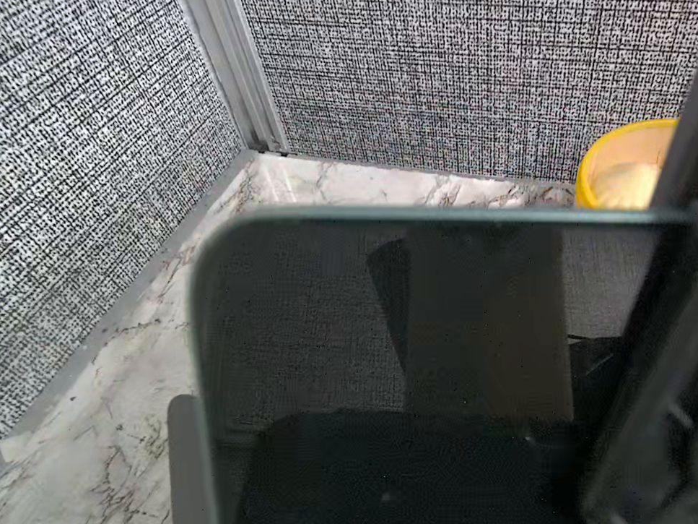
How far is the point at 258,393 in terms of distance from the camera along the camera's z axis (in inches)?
2.57

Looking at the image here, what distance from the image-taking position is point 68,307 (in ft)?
1.502

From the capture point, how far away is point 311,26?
0.540 m

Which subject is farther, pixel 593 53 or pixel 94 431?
pixel 593 53

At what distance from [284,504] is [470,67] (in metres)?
0.493

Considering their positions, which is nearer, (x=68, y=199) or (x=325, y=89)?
(x=68, y=199)

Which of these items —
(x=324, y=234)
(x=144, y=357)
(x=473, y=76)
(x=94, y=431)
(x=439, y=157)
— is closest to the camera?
(x=324, y=234)

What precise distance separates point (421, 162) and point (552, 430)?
55.1 centimetres

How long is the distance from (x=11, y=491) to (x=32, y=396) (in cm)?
8.8

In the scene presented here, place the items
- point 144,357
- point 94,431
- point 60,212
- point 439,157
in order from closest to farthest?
1. point 94,431
2. point 144,357
3. point 60,212
4. point 439,157

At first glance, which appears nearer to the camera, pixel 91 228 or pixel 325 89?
pixel 91 228

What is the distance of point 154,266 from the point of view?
1.601 ft

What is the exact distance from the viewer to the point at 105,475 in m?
0.347

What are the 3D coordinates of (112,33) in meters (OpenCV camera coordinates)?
(-0.188, -0.174, 0.489)

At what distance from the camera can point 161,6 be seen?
53.0 centimetres

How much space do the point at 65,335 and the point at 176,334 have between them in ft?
0.321

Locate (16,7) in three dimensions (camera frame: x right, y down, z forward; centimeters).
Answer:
(-22.3, -16.1, 42.6)

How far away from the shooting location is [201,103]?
579 millimetres

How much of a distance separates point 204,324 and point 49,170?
439 millimetres

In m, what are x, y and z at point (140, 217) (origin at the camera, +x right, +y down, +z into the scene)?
(-0.186, -0.034, 0.516)

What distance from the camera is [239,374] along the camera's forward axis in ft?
0.216

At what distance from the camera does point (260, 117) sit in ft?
2.031

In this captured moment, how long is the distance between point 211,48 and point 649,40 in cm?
43.1
